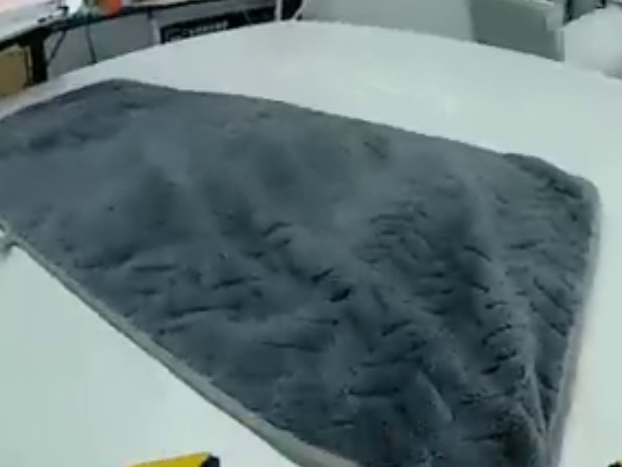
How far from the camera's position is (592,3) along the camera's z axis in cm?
200.6

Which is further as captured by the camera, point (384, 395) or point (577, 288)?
point (577, 288)

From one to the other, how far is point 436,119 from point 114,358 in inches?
16.38

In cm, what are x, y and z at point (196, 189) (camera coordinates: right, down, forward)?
(-8.5, -3.2, 33.2)

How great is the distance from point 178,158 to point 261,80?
314 mm

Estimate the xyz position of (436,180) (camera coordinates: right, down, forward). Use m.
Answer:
(0.093, -0.040, 0.335)

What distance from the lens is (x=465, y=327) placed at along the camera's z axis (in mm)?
205

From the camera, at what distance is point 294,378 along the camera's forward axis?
0.190 m

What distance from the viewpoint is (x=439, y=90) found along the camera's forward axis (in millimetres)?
604

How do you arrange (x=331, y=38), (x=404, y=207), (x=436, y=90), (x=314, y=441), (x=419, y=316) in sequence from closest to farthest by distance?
(x=314, y=441)
(x=419, y=316)
(x=404, y=207)
(x=436, y=90)
(x=331, y=38)

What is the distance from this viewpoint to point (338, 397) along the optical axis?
179mm

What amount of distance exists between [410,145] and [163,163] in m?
0.216

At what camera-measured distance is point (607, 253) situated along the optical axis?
26.8 centimetres

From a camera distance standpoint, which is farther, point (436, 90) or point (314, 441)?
point (436, 90)

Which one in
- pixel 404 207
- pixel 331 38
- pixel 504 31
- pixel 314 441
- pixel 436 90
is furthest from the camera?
pixel 504 31

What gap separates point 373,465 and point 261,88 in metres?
0.538

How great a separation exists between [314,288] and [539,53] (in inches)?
49.82

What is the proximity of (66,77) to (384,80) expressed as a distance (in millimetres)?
614

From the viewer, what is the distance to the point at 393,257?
0.844 feet

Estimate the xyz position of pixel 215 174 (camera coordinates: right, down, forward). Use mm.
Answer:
(-75, -45, 351)

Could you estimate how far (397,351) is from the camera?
195mm

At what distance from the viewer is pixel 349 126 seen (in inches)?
17.45

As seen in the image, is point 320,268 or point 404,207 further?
point 404,207
